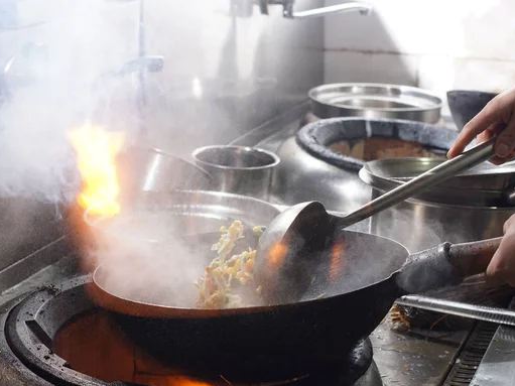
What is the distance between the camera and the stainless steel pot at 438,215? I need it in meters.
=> 1.62 m
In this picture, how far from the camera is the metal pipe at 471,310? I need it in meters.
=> 1.49 m
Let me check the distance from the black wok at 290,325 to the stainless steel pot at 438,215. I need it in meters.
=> 0.50 m
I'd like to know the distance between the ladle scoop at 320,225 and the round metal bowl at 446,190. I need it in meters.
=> 0.30 m
